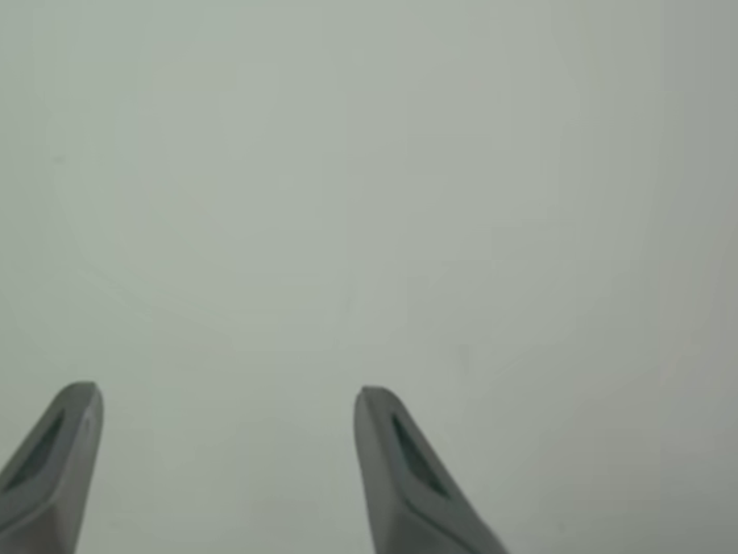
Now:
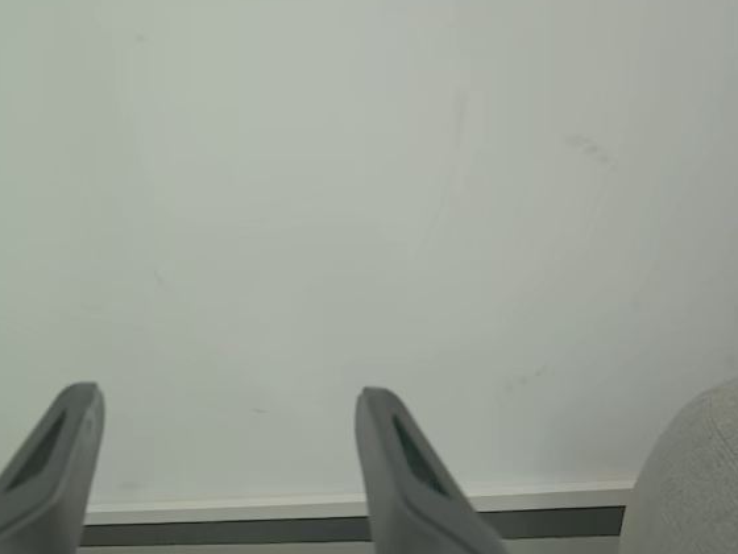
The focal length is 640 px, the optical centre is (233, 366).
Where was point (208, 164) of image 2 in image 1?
[108, 288]
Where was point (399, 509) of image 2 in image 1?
on the gripper
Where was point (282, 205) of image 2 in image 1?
[173, 340]
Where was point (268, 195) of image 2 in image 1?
[161, 329]
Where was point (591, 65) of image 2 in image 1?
[466, 283]
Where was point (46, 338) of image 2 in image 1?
out of view
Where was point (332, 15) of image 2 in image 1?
[246, 186]
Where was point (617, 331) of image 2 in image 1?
hidden
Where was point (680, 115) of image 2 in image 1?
[536, 342]
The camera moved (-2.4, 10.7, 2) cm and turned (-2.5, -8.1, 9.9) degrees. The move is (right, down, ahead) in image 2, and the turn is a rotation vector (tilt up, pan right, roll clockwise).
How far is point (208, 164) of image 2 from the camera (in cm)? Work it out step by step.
Same point in image 1: (108, 288)
Lens distortion: small
With the camera's turn undone = (108, 288) rotated by (2.5, 8.1, -9.9) degrees = (185, 276)
Shift in y = 276 - 164 = 112 px
Pixels from centre = 276 - 366 = -90 px
Depth = (focal length × move down - pixels from centre × move ahead) / shift = (640 × 10.7 - (-90) × 2) / 112 = (6848 - (-180)) / 112 = 7028 / 112 = 62.8 cm
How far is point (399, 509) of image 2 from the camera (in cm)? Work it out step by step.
Same point in image 1: it moves with the camera, so can't triangulate
Depth by eye ≈ 8.5 cm
